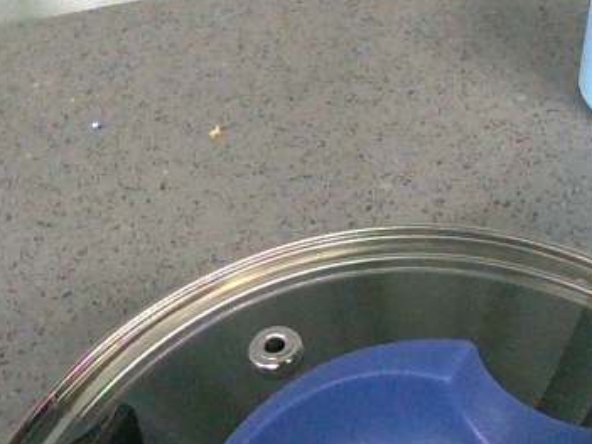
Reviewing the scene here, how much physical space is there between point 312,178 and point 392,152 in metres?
0.04

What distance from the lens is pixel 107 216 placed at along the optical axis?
28.2 cm

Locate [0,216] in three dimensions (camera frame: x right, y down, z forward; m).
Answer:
(-0.121, -0.001, 0.286)

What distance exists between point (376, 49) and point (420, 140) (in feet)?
0.23

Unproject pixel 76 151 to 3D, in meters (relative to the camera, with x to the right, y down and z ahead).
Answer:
(-0.097, -0.031, 0.310)

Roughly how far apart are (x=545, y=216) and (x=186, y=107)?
0.560ft

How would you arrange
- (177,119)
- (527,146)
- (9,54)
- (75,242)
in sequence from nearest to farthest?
(75,242), (527,146), (177,119), (9,54)

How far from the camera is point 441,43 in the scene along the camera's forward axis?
1.155 feet

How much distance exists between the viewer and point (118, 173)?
299 mm

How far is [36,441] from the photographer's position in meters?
0.12

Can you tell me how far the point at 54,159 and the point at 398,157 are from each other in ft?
0.50

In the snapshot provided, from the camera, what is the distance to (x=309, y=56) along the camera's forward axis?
349mm

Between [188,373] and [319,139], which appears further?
[319,139]

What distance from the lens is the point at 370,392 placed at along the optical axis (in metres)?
0.08

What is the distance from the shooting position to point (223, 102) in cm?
32.7

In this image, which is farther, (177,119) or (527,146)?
(177,119)

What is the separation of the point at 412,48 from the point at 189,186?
0.14 metres

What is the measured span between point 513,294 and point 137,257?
16.3cm

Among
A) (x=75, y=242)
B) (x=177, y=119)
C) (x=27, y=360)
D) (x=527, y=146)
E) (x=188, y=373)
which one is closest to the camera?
(x=188, y=373)

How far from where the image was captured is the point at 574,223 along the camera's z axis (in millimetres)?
265

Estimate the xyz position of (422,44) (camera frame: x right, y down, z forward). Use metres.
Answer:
(0.065, -0.090, 0.352)

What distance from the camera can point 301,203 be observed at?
280mm

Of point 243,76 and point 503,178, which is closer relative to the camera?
point 503,178
